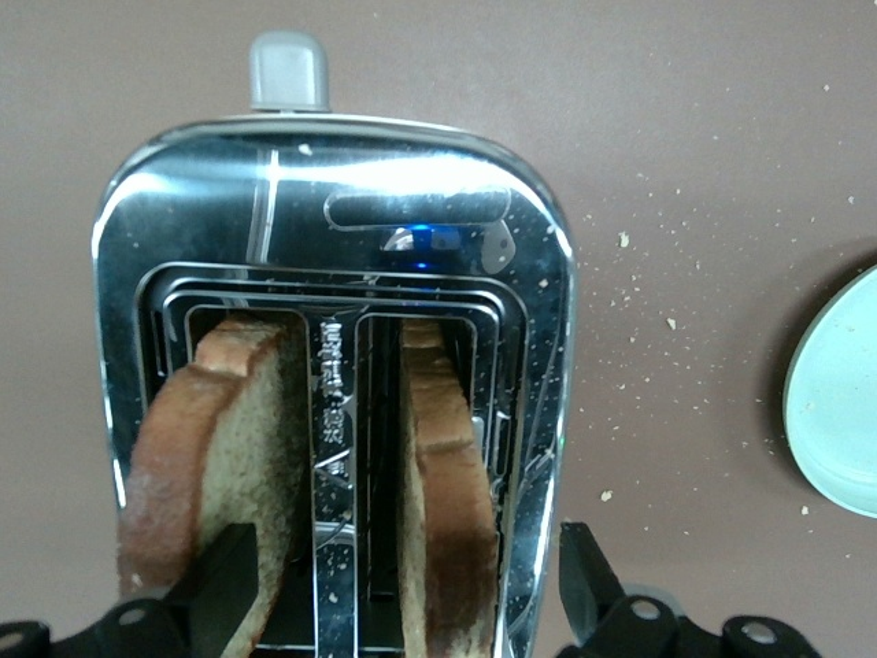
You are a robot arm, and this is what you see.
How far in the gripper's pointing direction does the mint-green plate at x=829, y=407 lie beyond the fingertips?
20.1 centimetres
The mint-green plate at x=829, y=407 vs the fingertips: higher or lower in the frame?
higher
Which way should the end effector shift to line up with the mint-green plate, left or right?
right
